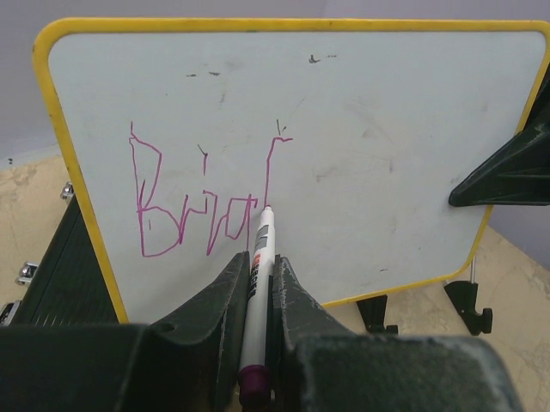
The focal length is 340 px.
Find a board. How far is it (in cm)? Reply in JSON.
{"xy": [192, 124], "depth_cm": 17.3}
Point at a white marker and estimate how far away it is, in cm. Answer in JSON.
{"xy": [254, 395], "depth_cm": 7.9}
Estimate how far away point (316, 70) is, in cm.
18.0
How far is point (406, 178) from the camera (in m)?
0.234
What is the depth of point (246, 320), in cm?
10.4
